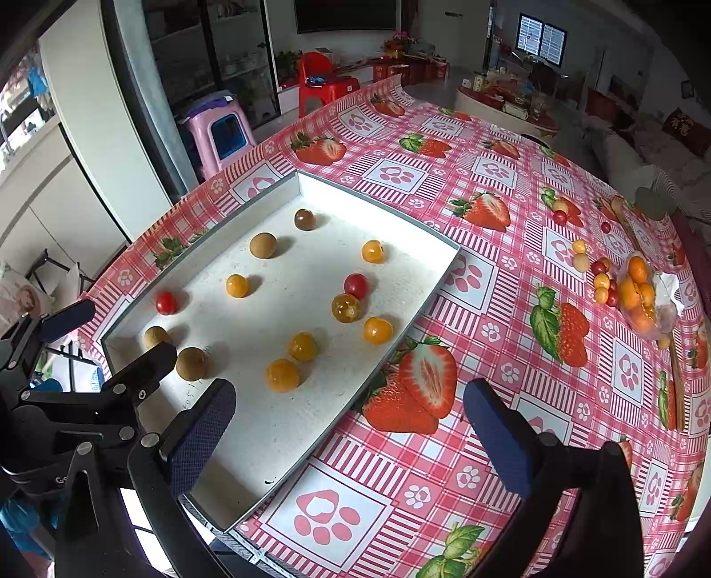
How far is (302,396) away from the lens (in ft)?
0.64

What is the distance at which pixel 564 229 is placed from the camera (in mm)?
294

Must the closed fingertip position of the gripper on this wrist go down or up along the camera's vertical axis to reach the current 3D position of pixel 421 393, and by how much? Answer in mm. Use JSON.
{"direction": "down", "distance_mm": 33}

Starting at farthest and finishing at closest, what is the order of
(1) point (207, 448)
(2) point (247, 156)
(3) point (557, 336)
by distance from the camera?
(2) point (247, 156) → (3) point (557, 336) → (1) point (207, 448)

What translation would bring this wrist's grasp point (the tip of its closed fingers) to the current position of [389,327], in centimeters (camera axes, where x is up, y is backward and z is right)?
(1.9, -7.5, 2.9)

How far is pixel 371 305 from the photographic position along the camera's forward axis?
0.768ft

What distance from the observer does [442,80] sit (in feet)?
8.59

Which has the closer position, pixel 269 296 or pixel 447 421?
pixel 447 421

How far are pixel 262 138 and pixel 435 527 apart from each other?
6.553 ft

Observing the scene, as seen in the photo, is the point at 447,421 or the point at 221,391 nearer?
the point at 221,391

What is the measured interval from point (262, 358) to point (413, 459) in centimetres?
14.0

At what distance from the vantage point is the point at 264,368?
20.5 cm

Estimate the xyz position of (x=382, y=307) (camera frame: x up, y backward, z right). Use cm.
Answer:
(-0.3, -23.2, 2.9)

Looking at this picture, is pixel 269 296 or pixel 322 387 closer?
pixel 322 387

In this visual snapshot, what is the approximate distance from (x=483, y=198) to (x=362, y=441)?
32.3 cm

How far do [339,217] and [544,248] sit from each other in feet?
0.85

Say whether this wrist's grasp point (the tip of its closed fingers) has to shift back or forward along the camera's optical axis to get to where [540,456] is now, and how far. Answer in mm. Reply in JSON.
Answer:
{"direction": "back", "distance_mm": 72}

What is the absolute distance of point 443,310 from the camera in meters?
0.23

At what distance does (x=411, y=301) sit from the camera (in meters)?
0.23

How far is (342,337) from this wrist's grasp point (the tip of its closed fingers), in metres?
0.09

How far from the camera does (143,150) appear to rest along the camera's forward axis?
77.9 centimetres

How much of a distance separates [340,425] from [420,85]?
359.3 centimetres

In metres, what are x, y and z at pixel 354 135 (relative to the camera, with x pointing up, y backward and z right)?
(0.288, -0.405, 0.011)

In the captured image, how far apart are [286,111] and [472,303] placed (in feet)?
7.04

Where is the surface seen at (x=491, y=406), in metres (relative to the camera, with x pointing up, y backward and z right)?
(-0.036, -0.082, 0.051)

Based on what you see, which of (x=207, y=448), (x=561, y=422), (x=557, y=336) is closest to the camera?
(x=207, y=448)

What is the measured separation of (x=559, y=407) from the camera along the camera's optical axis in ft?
0.59
